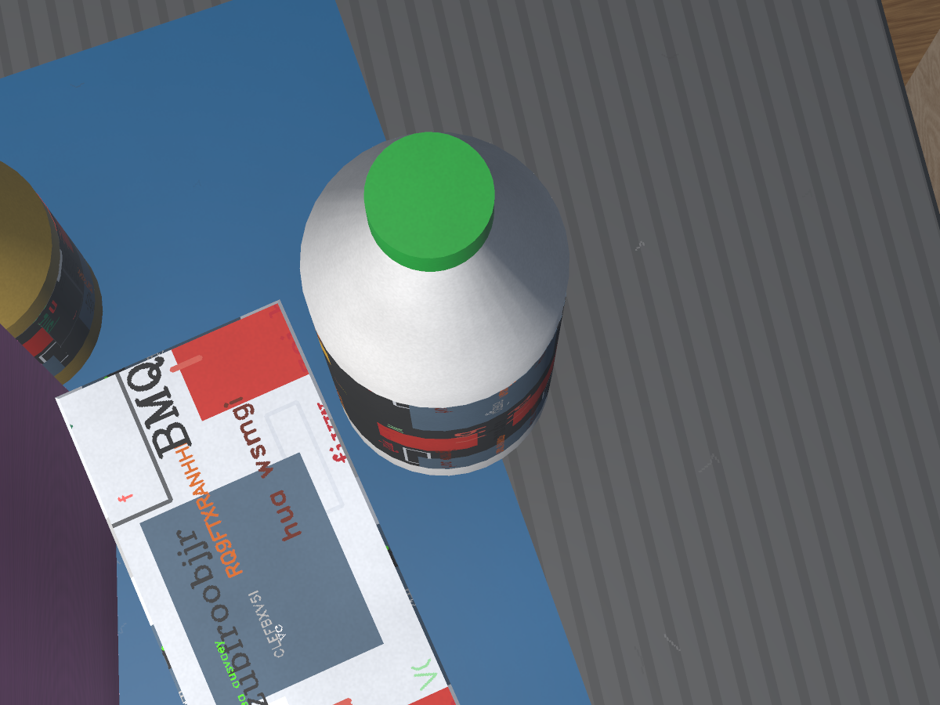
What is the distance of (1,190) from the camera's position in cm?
61.1

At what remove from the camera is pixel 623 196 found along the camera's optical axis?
2.332 feet

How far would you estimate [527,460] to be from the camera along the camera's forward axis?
693 mm

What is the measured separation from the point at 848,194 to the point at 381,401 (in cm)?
20.8

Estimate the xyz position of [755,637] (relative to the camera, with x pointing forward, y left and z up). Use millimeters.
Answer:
(682, -90, -90)

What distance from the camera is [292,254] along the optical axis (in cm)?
70.7

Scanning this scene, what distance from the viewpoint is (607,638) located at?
68.2 cm

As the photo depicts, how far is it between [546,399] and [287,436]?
216 mm

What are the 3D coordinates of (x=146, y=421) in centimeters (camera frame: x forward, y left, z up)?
(48.6, 7.3, -1.5)

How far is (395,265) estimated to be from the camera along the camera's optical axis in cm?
51.6

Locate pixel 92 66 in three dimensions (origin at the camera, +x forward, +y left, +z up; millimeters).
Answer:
(720, 126, 95)

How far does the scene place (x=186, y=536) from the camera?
0.481m

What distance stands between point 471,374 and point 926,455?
0.209 m

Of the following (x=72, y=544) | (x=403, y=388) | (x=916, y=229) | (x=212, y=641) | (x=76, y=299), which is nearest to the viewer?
(x=212, y=641)

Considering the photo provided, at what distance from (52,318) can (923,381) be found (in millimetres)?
277

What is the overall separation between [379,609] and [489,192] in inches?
3.87

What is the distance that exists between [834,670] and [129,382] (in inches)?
11.27

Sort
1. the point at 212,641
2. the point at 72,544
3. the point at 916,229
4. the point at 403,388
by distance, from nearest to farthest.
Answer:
1. the point at 212,641
2. the point at 403,388
3. the point at 72,544
4. the point at 916,229

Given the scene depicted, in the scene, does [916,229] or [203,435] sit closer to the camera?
[203,435]

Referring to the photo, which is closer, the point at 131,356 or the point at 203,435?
the point at 203,435

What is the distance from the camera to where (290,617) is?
1.565 ft

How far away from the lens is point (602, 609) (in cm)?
68.4

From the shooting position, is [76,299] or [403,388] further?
[76,299]
